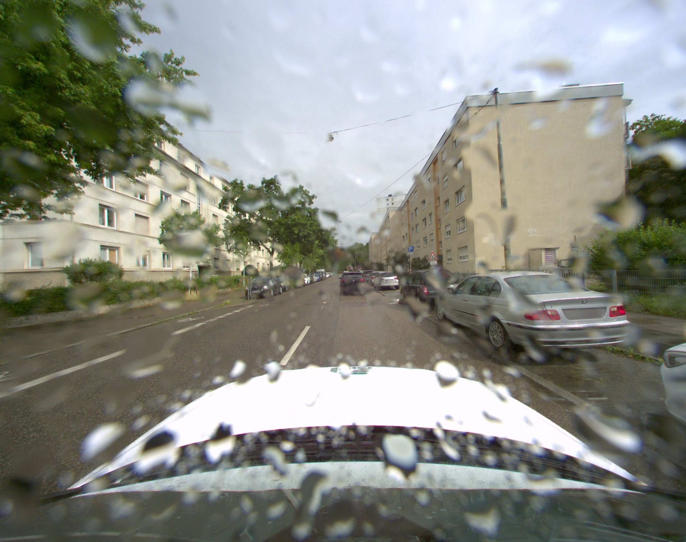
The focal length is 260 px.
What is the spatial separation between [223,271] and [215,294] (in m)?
18.4

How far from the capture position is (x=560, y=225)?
2144cm

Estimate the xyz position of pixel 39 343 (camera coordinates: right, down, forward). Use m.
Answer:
(-7.70, 1.83, 6.41)

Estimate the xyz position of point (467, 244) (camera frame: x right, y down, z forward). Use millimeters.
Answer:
(10912, -2243, 23374)

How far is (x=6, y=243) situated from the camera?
16.4m

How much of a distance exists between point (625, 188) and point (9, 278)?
4529 centimetres

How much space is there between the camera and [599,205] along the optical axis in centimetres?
2131

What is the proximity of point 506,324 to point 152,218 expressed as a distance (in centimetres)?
2931

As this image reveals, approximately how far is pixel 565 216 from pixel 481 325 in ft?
75.7

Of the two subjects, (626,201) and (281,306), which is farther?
(626,201)

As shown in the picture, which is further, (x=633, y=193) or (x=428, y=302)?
(x=633, y=193)

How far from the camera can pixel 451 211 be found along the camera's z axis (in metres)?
26.9

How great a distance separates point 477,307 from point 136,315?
1296 cm

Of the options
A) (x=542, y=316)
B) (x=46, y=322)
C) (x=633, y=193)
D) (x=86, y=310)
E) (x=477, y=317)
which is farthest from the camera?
(x=633, y=193)

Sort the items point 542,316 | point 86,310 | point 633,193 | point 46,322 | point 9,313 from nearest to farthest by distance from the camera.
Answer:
point 542,316, point 9,313, point 46,322, point 86,310, point 633,193

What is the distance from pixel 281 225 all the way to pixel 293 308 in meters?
21.1

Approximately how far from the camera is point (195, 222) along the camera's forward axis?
16985 millimetres

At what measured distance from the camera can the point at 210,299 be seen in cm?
1720

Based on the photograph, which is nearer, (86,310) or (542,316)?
(542,316)

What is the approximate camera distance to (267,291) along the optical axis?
16.5 meters

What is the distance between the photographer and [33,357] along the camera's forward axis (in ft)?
17.5

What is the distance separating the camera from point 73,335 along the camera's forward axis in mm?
7096

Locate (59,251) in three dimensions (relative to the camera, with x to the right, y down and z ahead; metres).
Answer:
(-18.35, -1.12, 16.34)
